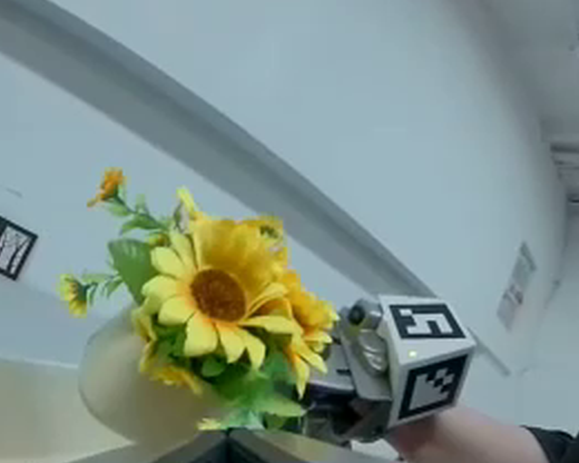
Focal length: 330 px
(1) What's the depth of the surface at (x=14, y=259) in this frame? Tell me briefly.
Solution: 0.76 m from the camera.
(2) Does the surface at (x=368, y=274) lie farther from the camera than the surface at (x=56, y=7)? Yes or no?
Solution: yes
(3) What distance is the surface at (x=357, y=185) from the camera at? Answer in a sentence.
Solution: It's roughly 1.21 m from the lens.
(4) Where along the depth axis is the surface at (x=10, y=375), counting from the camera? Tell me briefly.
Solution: 0.24 m, roughly.
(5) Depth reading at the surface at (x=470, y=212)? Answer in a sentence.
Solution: It's 1.65 m away.
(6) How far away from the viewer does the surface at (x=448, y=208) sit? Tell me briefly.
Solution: About 1.54 m from the camera.
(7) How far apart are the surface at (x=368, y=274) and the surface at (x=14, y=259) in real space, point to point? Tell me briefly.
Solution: roughly 1.36 m
